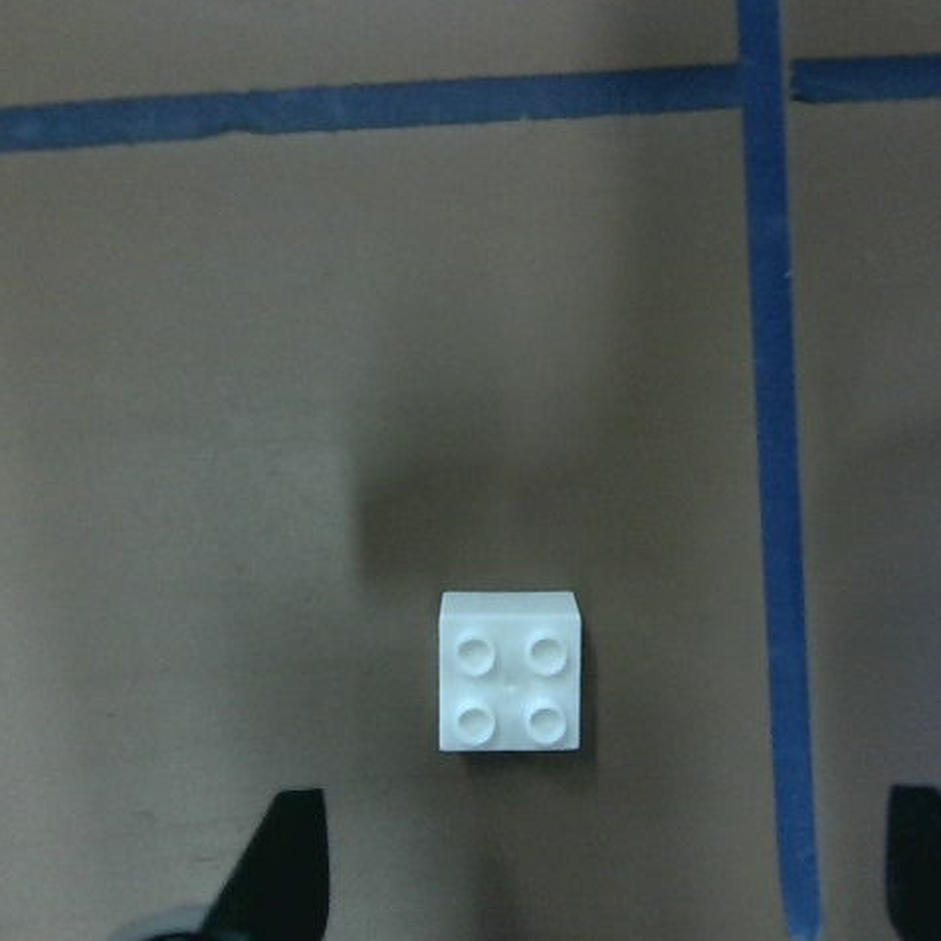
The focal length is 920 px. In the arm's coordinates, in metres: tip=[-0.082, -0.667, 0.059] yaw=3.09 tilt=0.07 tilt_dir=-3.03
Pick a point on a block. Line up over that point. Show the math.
Block: pixel (510, 644)
Where the gripper would land: (582, 700)
Gap right in the picture ≈ -0.016 m
Gap up in the picture ≈ 0.013 m
Picture right, in the arm's axes = (cos(yaw), sin(yaw)) = (cos(3.09), sin(3.09)) = (-0.999, 0.052)
Picture up, in the arm's axes = (-sin(yaw), cos(yaw)) = (-0.052, -0.999)
Move = gap right × picture right + gap up × picture up = -0.016 × (-0.999, 0.052) + 0.013 × (-0.052, -0.999) = (0.015, -0.014) m
Target = tip + move = (-0.082, -0.667) + (0.015, -0.014) = (-0.067, -0.681) m
Length of the move = √(0.015² + (-0.014)²) = 0.021 m
Already lined up (within 0.02 m)? 0.021 ≥ 0.02, so no
